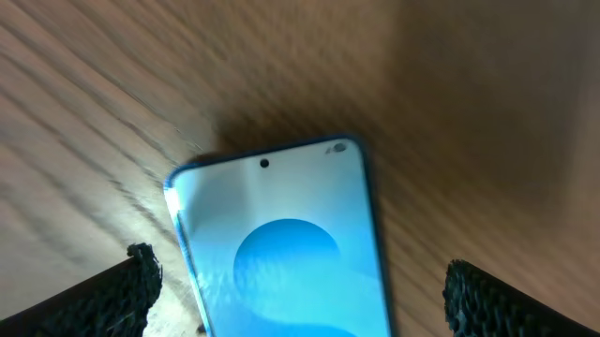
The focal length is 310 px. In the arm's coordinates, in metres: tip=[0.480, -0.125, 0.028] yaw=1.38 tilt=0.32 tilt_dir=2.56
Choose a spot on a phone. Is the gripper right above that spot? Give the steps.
Phone: at (272, 207)
Spot straight below the gripper: (291, 243)
Gap right in the picture ≈ -0.008 m
Gap up in the picture ≈ 0.015 m
Picture right, in the arm's axes = (cos(yaw), sin(yaw)) = (cos(1.38), sin(1.38)) = (0.190, 0.982)
Picture up, in the arm's axes = (-sin(yaw), cos(yaw)) = (-0.982, 0.190)
Move = gap right · picture right + gap up · picture up = -0.008 · (0.190, 0.982) + 0.015 · (-0.982, 0.190) = (-0.016, -0.005) m
Goal = tip + move = (0.480, -0.125) + (-0.016, -0.005) = (0.464, -0.130) m
Length of the move = √((-0.016)² + (-0.005)²) = 0.017 m
Lined up (within 0.02 m)? 0.017 < 0.02, so yes
